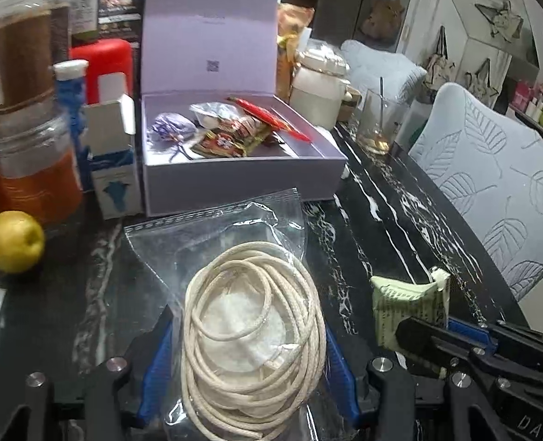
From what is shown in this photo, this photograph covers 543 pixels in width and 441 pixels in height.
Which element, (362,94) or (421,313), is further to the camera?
(362,94)

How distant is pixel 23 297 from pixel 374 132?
55.7 cm

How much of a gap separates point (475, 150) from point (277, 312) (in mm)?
579

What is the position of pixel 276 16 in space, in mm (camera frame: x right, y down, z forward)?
(17, -356, 406)

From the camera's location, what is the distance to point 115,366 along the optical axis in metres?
0.068

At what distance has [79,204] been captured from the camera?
0.235m

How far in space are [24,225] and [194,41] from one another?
359 millimetres

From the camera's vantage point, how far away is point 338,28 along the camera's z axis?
285.6 centimetres

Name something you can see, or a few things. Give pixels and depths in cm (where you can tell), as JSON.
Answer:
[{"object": "yellow fruit", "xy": [14, 241], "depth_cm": 15.2}, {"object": "glass", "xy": [378, 125]}, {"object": "open lilac box", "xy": [243, 181], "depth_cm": 28.0}, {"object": "small white-and-blue carton", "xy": [115, 171], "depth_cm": 22.1}, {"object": "white jar", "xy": [317, 88], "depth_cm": 44.4}]

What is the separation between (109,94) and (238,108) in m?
0.185

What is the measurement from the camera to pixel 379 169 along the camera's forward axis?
0.460 meters

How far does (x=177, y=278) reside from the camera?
0.133 m

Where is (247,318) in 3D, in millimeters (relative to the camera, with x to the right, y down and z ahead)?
(-9, 38, 106)

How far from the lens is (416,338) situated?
132mm

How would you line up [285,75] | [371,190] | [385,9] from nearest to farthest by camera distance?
[371,190]
[285,75]
[385,9]

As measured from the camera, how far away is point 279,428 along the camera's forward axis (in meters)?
0.086

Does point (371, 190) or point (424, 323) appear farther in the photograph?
point (371, 190)

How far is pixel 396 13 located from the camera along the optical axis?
1.637 metres
